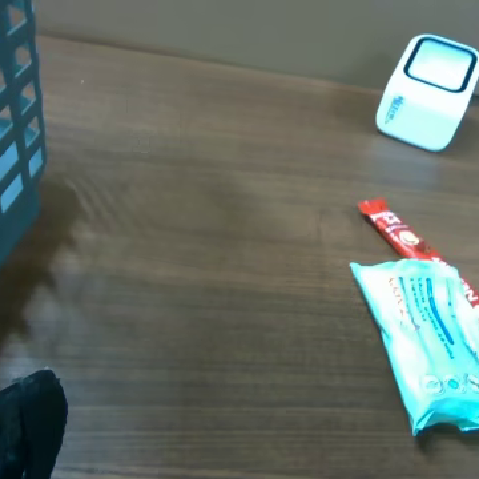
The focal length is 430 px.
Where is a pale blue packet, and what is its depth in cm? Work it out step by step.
Location: (450, 371)
Endpoints: (407, 260), (470, 428)
Apparent size = sqrt((470 - 407)**2 + (428 - 260)**2) = 179 px
Real size ~ 11.5 cm
Depth = focal length * real size / apparent size = 430 * 11.5 / 179 = 27.6 cm
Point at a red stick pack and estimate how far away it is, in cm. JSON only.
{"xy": [409, 244], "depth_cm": 35.2}
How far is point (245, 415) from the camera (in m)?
0.24
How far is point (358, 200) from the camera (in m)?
0.40
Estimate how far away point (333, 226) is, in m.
0.37
